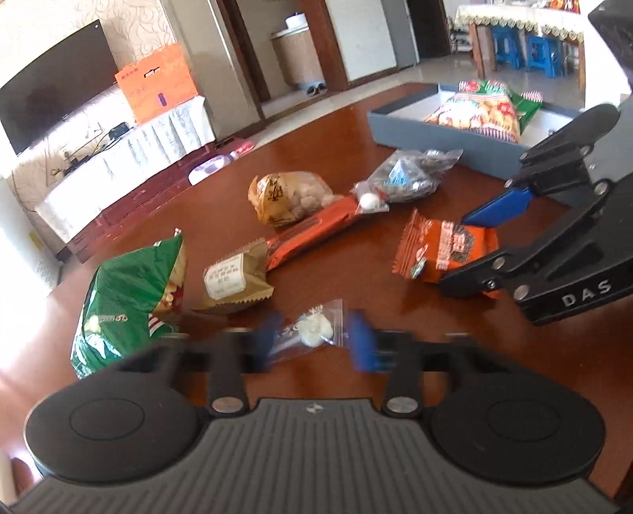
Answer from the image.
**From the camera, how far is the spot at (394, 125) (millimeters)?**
314 mm

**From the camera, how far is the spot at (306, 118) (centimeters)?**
222.9 cm

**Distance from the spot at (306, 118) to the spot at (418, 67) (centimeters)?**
210.4 cm

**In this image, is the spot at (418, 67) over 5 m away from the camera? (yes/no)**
no

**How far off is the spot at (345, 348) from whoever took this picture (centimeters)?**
16.5 cm

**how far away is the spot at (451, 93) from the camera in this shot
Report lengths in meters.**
0.382 m

